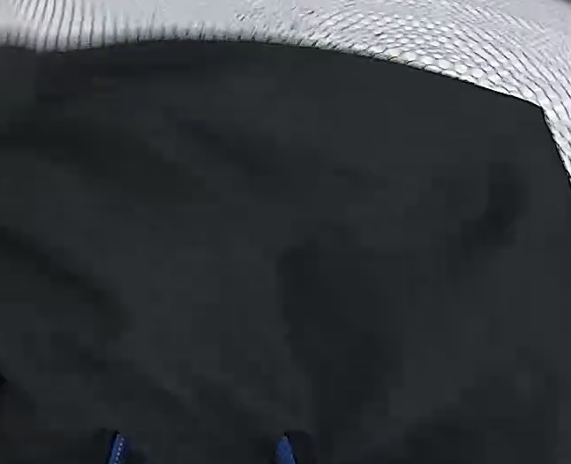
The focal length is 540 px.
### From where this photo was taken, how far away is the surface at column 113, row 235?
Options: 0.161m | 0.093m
0.161m

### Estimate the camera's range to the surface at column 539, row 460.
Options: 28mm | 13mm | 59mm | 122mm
122mm

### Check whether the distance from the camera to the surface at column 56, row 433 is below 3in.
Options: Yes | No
No

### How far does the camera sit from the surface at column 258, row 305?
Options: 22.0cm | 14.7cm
14.7cm

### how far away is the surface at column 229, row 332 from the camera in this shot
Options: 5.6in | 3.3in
5.6in

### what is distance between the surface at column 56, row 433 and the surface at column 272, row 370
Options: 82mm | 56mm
56mm

